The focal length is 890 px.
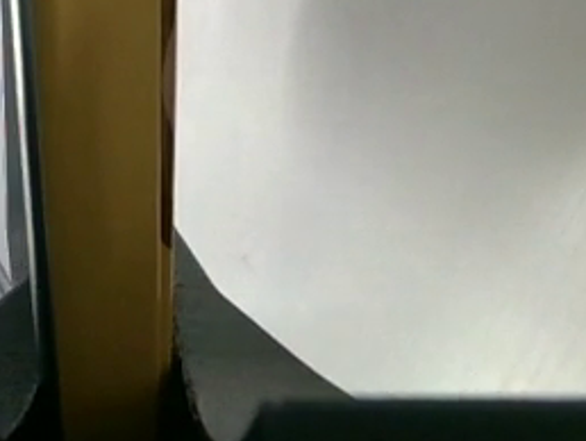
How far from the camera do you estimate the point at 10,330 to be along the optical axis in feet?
0.294

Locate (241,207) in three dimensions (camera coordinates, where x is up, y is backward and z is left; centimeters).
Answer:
(0.5, -37.6, 2.2)

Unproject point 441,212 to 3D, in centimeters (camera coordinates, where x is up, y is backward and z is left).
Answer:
(0.3, -29.0, -4.5)

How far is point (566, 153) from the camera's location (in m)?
0.250

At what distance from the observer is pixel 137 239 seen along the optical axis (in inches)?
2.96

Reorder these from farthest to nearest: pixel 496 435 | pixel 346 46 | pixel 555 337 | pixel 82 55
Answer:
pixel 346 46, pixel 555 337, pixel 82 55, pixel 496 435

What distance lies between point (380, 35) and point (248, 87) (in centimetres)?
7.8

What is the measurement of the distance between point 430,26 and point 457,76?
0.69 inches

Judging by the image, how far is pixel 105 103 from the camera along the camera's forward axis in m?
0.068

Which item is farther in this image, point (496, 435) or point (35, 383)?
point (35, 383)

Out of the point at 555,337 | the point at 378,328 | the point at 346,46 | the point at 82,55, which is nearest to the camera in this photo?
the point at 82,55

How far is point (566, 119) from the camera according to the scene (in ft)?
0.810

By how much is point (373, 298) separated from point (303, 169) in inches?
2.11

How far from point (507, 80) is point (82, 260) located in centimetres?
20.3

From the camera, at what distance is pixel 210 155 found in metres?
0.386

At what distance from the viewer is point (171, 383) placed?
78 millimetres

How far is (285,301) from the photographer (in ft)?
1.206

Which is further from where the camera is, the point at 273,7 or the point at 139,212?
the point at 273,7

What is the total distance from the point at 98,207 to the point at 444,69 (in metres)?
0.215

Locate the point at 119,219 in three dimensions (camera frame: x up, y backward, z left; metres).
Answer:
(0.000, -0.074, 0.014)

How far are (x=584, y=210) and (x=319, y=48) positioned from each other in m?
0.109

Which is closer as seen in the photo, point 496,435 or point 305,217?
point 496,435

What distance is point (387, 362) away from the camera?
0.327 metres
